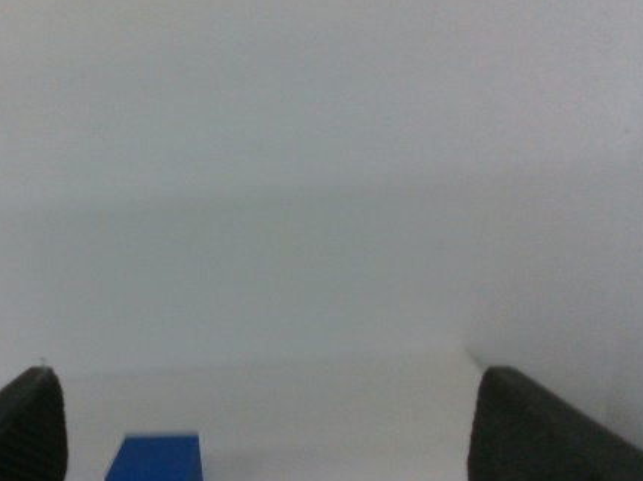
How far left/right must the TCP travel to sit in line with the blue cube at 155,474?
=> 2.1 in to the left.
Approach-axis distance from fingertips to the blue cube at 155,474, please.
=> About 9.2 in.
